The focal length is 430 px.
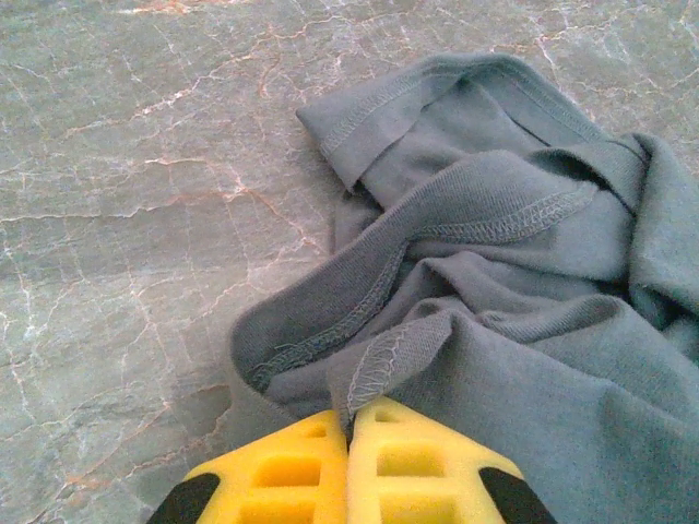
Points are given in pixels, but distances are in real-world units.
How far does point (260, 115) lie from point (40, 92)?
0.09 meters

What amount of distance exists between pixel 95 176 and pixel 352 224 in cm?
10.8

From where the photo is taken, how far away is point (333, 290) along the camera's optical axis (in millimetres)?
148

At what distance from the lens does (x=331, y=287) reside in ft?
0.48

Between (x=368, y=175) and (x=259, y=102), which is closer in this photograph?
(x=368, y=175)

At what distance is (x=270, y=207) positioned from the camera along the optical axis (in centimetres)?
19.0

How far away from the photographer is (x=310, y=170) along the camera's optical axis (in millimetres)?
201

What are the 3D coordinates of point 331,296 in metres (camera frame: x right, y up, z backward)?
(-0.004, -0.011, -0.149)

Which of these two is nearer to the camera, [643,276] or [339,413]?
[339,413]

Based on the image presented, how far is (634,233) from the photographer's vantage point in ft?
0.49

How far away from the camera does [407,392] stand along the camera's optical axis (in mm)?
90

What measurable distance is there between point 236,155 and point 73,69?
0.08 m

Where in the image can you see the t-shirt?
[524,328]

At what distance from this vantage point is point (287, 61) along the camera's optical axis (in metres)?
0.21

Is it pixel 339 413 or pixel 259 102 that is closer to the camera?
pixel 339 413

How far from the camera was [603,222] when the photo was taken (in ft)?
0.48

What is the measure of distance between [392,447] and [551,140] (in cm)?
22.3

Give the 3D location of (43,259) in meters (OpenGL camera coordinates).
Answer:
(-0.113, 0.001, -0.160)
